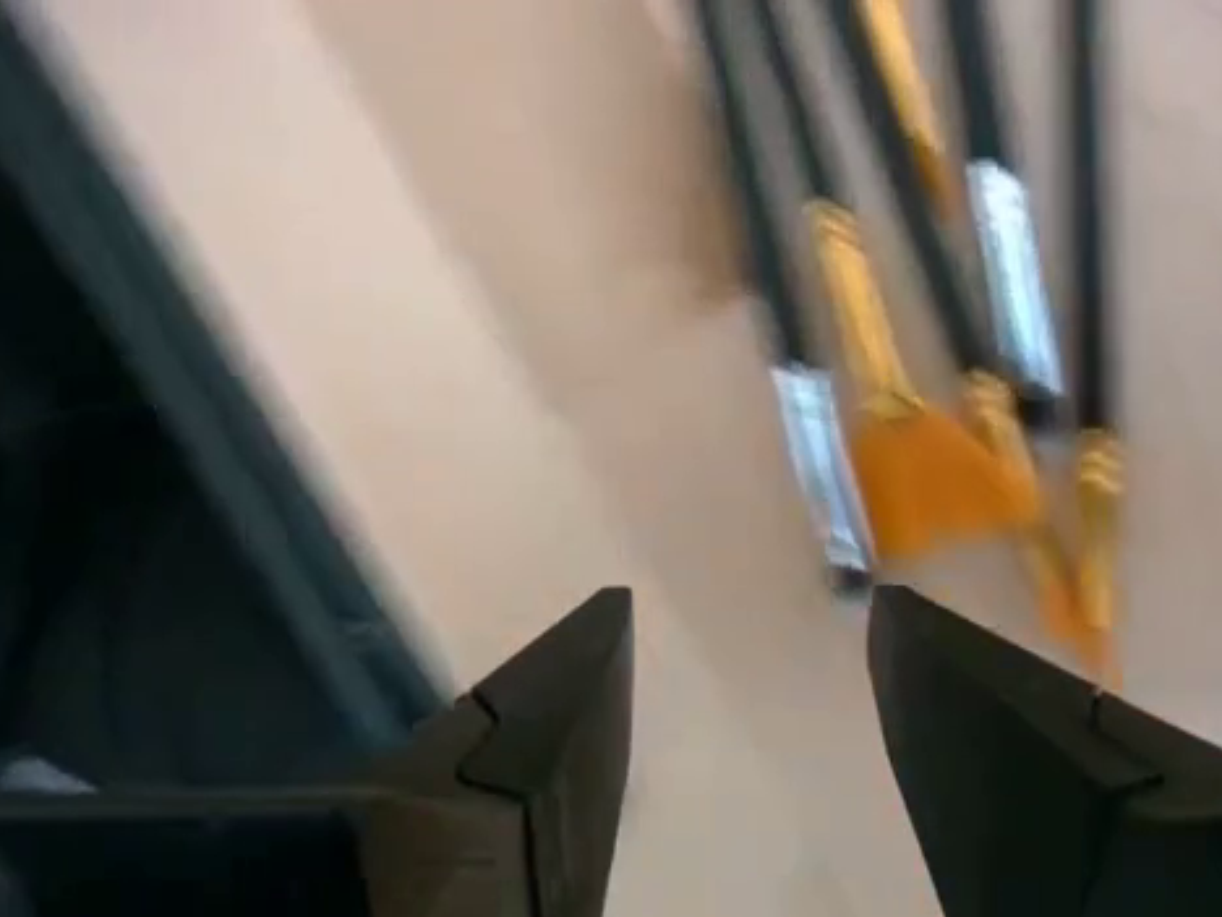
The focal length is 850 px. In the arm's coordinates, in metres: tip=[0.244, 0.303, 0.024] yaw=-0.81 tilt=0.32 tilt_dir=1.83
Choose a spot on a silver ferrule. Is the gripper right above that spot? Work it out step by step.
Silver ferrule: pixel (805, 382)
Spot straight below the gripper: (780, 558)
Error right in the image ≈ 0.002 m
Error up in the image ≈ 0.028 m
Image right, in the arm's axes = (cos(yaw), sin(yaw)) = (cos(-0.81), sin(-0.81)) = (0.689, -0.724)
Image up, in the arm's axes = (-sin(yaw), cos(yaw)) = (0.724, 0.689)
Move = error right · image right + error up · image up = 0.002 · (0.689, -0.724) + 0.028 · (0.724, 0.689) = (0.022, 0.018) m
Goal = tip + move = (0.244, 0.303) + (0.022, 0.018) = (0.266, 0.321) m
Length of the move = √(0.022² + 0.018²) = 0.028 m
Lined up (within 0.02 m)? 0.028 ≥ 0.02, so no
